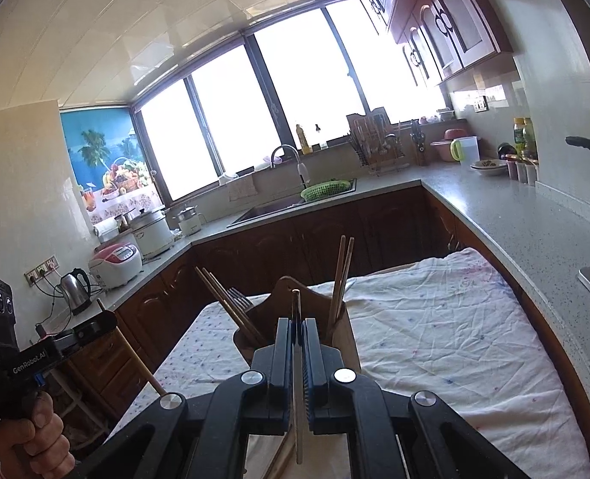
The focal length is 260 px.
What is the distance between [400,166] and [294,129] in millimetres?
872

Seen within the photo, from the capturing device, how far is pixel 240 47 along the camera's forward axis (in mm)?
1760

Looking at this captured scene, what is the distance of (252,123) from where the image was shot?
2006mm

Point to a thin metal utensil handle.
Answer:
(297, 417)

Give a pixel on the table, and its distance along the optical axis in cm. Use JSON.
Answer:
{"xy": [458, 349], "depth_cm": 32.1}

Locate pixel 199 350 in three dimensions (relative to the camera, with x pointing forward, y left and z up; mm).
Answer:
(554, 228, -260)

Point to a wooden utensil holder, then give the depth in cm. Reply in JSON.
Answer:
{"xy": [284, 306], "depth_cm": 35.5}

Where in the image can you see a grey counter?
[523, 238]

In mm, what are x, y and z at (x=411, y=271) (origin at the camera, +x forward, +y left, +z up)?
(568, -270, -71)

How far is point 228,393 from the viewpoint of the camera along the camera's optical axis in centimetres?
6.7

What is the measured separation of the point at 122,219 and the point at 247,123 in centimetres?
126.5

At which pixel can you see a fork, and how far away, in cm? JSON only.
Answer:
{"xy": [241, 298], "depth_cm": 38.0}

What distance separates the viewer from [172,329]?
1305mm

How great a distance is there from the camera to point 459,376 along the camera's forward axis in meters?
0.277

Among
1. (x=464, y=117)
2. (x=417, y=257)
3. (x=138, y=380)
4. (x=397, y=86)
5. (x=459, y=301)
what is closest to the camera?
(x=459, y=301)

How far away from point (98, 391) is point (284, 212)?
1.312 m

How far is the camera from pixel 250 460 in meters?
0.260

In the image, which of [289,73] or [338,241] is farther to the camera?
[289,73]

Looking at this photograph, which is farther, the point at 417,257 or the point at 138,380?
the point at 417,257

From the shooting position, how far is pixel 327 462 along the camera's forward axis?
0.234m

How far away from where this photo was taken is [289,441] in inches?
11.03

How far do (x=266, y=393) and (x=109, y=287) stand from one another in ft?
5.012
